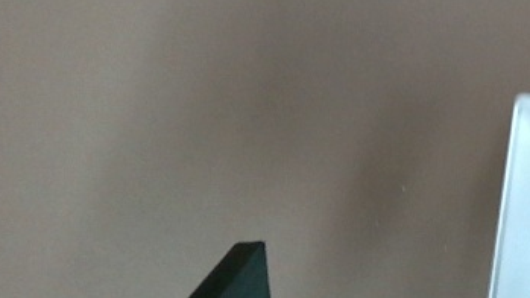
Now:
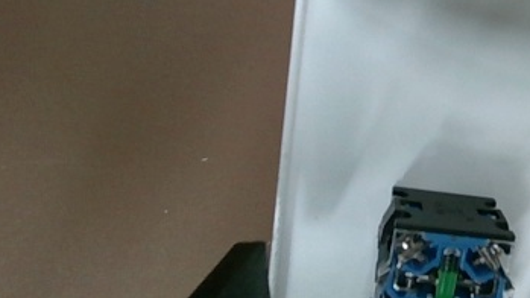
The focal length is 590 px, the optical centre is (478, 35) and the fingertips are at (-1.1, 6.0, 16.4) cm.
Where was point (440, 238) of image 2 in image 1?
out of view
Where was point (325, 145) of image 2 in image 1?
[525, 208]
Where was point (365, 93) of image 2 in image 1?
out of view
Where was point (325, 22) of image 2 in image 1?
[527, 139]
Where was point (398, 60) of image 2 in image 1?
out of view
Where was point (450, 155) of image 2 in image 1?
out of view
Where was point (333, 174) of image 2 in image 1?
[528, 223]
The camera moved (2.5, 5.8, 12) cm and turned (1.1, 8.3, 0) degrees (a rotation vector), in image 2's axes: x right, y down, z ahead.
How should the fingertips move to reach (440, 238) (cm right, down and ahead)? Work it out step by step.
Same point in image 1: out of view, so can't triangulate
Depth ≈ 15.5 cm
Right of the camera = (x − centre x) × depth / focal length = (440 − 478) × 15.5 / 590 = -1.0 cm
Down from the camera = (y − centre y) × depth / focal length = (238 − 35) × 15.5 / 590 = 5.3 cm
From the fingertips = (right, down, depth) − fingertips = (-1.0, 5.3, 15.5) − (-1.1, 6.0, 16.4) = (0.1, -0.7, -0.9) cm
Would closing now pinch that exact spot? yes
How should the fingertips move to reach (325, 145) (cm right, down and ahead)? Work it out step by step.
Same point in image 1: (525, 208)
Lens distortion: small
Without the rotation = (525, 208) rotated by (-1.1, -8.3, 0) degrees = (439, 220)
Shift in x = 439 − 325 = 114 px
Pixels from centre = 439 − 478 = -39 px
Depth = (focal length × move right − pixels from centre × move ahead) / shift = (590 × 2.5 − (-39) × 12) / 114 = (1475 − (-468)) / 114 = 1943 / 114 = 17.0 cm
Right of the camera = (x − centre x) × depth / focal length = (325 − 478) × 17.0 / 590 = -4.4 cm
Down from the camera = (y − centre y) × depth / focal length = (145 − 35) × 17.0 / 590 = 3.2 cm
From the fingertips = (right, down, depth) − fingertips = (-4.4, 3.2, 17.0) − (-1.1, 6.0, 16.4) = (-3.3, -2.8, 0.6) cm
Would closing now pinch that exact spot? no
